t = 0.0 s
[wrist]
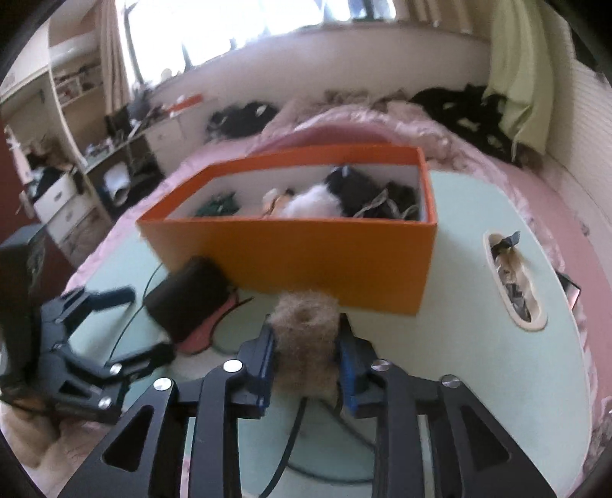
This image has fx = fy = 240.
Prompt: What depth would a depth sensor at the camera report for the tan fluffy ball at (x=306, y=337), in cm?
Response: Approximately 8.9 cm.

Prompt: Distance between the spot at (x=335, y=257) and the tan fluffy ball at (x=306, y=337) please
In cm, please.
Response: Approximately 6.0 cm.

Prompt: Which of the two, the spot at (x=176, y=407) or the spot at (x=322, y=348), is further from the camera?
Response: The spot at (x=322, y=348).

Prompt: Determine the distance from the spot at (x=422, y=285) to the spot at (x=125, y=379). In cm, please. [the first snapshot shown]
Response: Approximately 19.2 cm.

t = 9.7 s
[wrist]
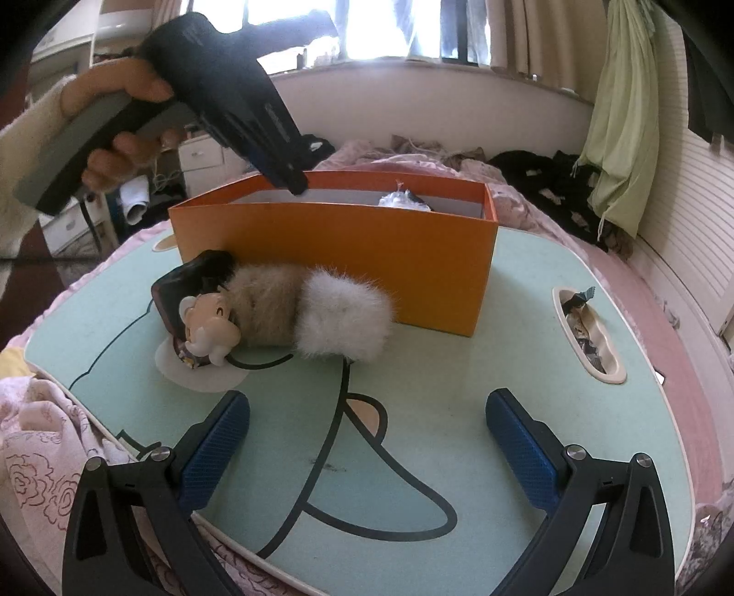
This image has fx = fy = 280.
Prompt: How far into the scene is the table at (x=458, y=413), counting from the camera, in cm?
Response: Approximately 12.3 cm.

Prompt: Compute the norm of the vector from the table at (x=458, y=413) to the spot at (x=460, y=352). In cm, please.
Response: Approximately 4.2 cm.

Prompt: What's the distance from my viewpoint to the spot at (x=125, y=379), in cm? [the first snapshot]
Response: Approximately 9.7 cm.

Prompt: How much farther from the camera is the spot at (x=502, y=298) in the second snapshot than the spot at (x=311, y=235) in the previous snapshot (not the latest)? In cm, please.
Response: 7.2 cm.

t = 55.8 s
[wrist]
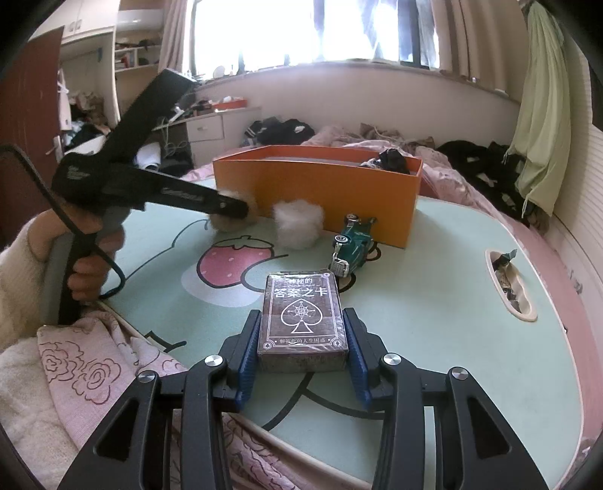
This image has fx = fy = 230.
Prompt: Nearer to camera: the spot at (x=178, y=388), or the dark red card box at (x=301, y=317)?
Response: The spot at (x=178, y=388).

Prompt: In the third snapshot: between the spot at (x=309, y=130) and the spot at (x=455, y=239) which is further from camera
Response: The spot at (x=309, y=130).

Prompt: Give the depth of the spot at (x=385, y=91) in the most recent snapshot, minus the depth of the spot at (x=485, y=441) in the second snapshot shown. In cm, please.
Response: 84.2 cm.

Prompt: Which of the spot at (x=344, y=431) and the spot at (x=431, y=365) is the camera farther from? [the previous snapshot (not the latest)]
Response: The spot at (x=431, y=365).

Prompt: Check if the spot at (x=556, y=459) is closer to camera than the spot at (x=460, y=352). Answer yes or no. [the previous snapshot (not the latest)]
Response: Yes.

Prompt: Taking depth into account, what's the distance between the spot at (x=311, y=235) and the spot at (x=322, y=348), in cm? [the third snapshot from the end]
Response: Approximately 6.3 cm.

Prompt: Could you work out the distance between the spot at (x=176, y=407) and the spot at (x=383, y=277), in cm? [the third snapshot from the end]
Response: Approximately 12.6 cm.

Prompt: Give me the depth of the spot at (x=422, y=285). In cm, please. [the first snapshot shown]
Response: Approximately 13.0 cm.

